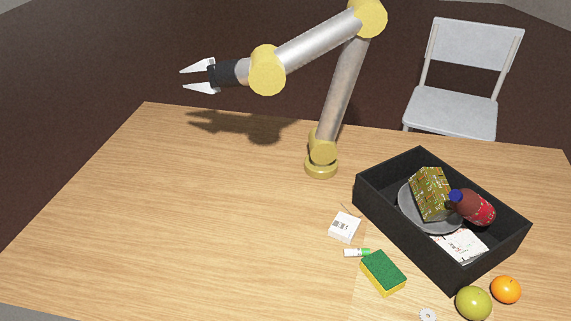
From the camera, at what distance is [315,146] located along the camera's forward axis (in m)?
1.19

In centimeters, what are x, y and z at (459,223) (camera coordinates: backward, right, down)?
(-103.6, 47.3, 17.1)

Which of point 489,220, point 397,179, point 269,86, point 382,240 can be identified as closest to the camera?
point 269,86

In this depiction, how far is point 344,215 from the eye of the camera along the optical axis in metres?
1.11

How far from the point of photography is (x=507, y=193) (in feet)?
3.97

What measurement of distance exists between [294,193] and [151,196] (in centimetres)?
45.3

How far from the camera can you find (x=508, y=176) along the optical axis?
1.27 meters

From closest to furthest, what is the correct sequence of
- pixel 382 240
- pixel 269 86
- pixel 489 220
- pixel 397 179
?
pixel 269 86 < pixel 489 220 < pixel 382 240 < pixel 397 179

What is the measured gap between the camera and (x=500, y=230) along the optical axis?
3.423 ft

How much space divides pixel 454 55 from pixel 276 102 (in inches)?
52.65

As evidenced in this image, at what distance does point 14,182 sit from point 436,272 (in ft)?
7.88

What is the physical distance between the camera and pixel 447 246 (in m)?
1.02

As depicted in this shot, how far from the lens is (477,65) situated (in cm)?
199.1

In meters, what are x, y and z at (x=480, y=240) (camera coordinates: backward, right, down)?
(-1.063, 0.546, 0.223)

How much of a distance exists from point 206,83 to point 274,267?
523 millimetres

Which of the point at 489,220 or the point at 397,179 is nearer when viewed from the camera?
the point at 489,220

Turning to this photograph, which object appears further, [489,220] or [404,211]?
[404,211]

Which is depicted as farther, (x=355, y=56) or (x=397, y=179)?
(x=397, y=179)

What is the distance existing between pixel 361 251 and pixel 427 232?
0.643 ft

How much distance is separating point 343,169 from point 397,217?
1.115ft

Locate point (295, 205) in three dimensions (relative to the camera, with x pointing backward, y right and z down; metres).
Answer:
(-1.178, 0.031, 0.139)

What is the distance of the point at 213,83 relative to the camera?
98.3 centimetres

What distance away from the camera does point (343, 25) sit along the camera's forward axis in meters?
0.92
